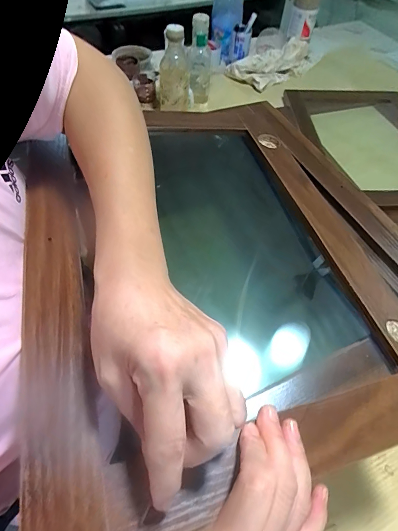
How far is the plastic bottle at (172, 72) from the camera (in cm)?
77.9
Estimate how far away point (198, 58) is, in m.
0.829
